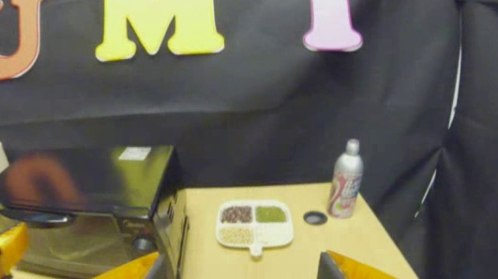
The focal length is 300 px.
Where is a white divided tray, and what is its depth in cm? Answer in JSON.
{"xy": [240, 233], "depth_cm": 56.6}
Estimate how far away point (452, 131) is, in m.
0.747
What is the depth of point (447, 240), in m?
0.723
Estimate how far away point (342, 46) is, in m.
0.707
